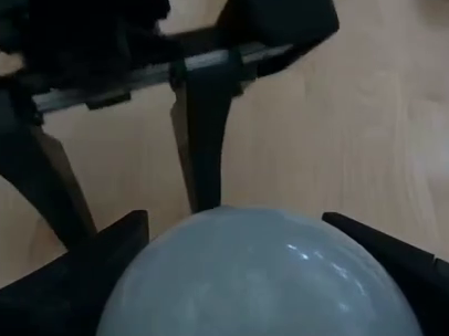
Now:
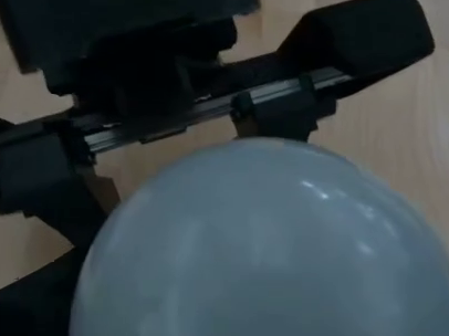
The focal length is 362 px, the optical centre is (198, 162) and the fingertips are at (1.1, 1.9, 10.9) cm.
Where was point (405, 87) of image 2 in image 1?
[384, 130]
